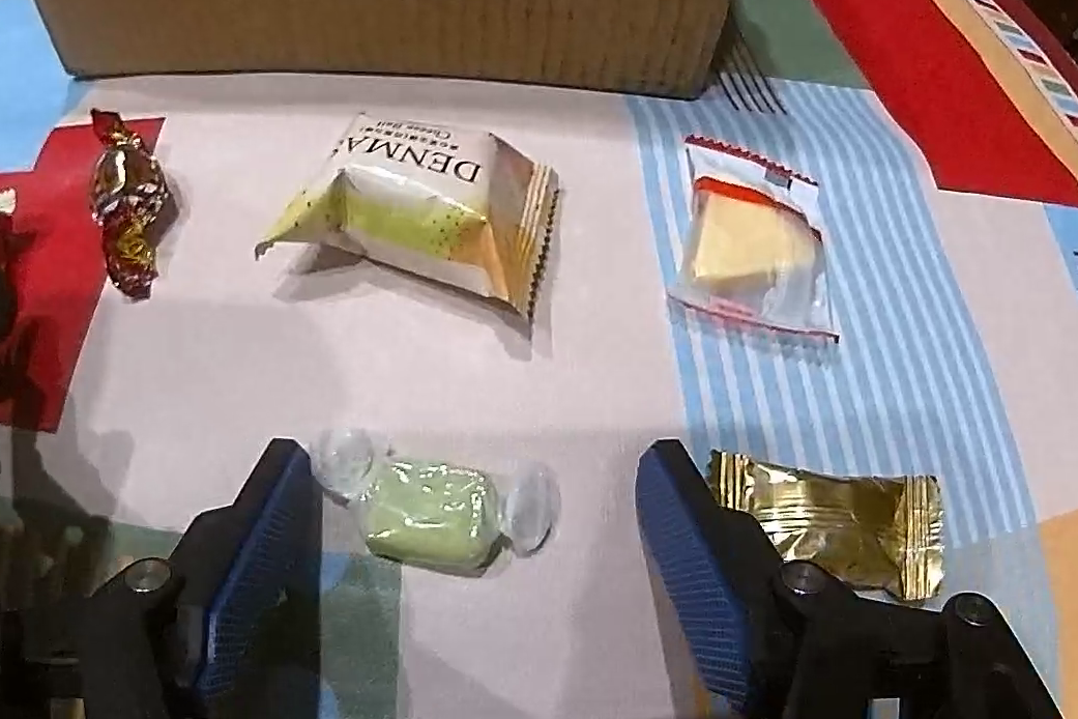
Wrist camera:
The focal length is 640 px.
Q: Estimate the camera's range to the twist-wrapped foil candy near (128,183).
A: around 15 cm
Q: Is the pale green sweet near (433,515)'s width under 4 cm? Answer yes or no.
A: yes
